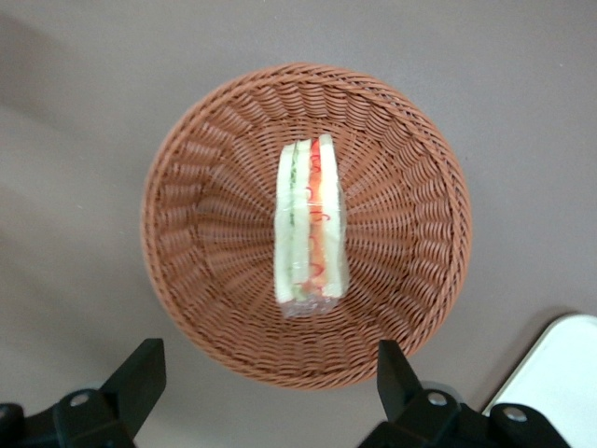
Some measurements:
**Would a ruler show the basket as wider than 600 mm? (yes/no)**
No

**Estimate how far from the lens the tray is. (Unit: millimeters) Roughly is fine.**
Roughly 376 mm

**The sandwich and the basket: which is further from the camera?**
The basket

